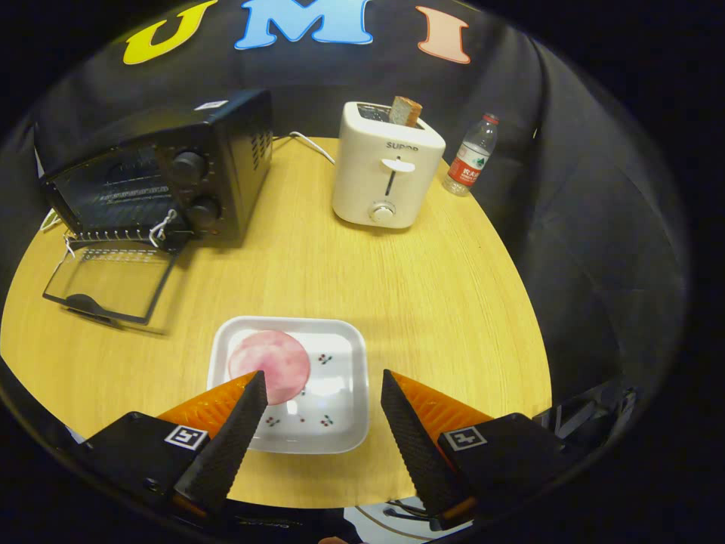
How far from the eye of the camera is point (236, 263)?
0.954 ft

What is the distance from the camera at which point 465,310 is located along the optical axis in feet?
0.991

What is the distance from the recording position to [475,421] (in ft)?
0.261

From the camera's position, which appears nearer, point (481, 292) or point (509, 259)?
point (481, 292)

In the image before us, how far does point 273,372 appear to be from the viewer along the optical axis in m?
0.210

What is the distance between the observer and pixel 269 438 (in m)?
0.165

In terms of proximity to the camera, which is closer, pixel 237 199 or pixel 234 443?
pixel 234 443

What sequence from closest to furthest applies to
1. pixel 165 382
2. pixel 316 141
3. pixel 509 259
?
pixel 165 382
pixel 509 259
pixel 316 141

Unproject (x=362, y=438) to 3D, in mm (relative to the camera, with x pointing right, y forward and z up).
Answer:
(6, 171, -167)

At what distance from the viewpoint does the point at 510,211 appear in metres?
0.648

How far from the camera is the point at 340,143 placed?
272 millimetres

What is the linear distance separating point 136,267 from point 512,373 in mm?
546

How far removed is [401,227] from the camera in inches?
14.09

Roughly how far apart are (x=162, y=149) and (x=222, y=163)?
0.068 m

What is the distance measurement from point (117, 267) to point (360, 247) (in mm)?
387

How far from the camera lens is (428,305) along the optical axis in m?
0.297

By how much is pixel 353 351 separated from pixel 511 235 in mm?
655

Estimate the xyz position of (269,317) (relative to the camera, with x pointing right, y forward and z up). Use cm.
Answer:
(-9.4, 23.5, -5.3)

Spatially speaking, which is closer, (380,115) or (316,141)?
(380,115)

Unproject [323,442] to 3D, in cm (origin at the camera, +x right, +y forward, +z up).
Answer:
(-2.9, 17.2, -17.7)

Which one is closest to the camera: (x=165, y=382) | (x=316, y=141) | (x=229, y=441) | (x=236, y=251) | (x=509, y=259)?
(x=229, y=441)

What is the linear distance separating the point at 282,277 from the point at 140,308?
200 mm

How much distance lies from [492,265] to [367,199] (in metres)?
0.234
